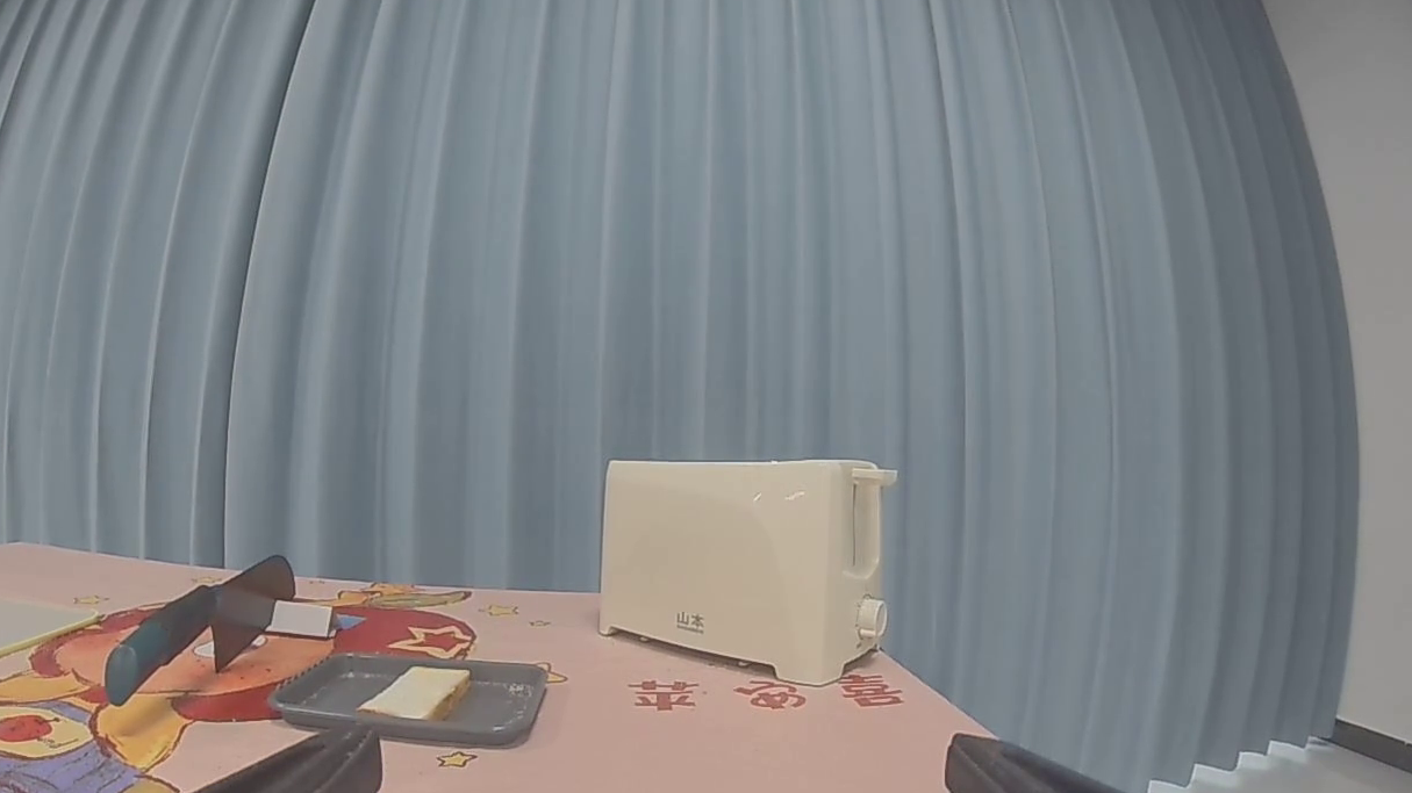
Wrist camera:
Input: Can I get the width of the toaster seen at (725, 559)?
Output: 15.1 centimeters.
Input: Length of the toaster seen at (725, 559)?
Output: 23.9 centimeters.
Input: Depth check: which is nearer the camera, the grey plate seen at (501, 701) or the toaster seen at (725, 559)?
Output: The grey plate.
